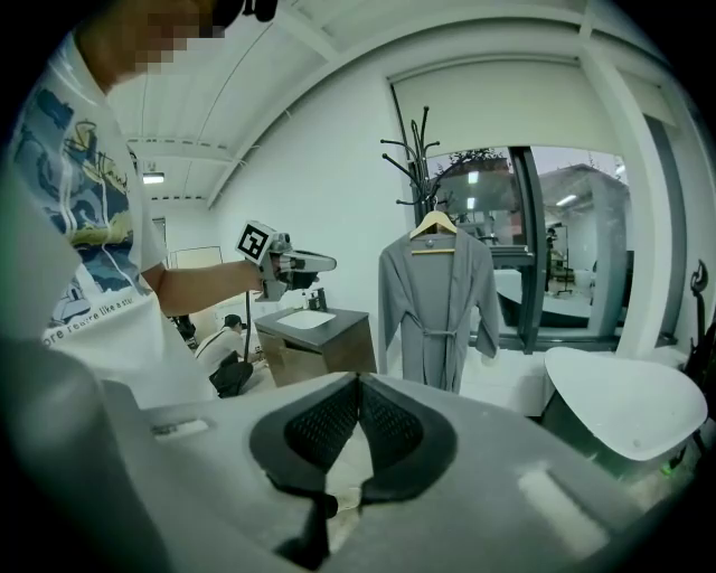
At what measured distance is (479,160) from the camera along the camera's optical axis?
0.764m

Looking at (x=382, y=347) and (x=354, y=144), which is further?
(x=354, y=144)

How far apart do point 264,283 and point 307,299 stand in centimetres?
94.1

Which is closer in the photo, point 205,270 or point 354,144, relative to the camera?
point 205,270

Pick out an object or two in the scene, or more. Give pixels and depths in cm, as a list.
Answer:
- coat rack [424, 169]: 58.9 cm
- garment [436, 303]: 63.3 cm

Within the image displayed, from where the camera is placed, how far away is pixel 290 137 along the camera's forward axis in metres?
1.240

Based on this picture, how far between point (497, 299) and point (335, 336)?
2.420ft

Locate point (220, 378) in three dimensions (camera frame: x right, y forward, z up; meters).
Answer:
(-1.103, 1.014, -0.746)

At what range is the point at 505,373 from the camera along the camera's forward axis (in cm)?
73.1

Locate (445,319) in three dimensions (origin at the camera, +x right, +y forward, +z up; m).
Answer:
(0.346, 0.632, -0.139)

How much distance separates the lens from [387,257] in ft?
2.025

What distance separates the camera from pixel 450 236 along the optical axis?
0.580 metres

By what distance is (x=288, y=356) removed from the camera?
885 millimetres

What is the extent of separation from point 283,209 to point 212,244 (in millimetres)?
2676

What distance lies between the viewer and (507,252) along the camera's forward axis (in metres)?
0.825

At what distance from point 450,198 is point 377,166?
1.663 ft

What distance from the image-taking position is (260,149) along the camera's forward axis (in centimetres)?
152.5

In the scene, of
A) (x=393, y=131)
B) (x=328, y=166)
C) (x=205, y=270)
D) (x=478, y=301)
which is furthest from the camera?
(x=328, y=166)
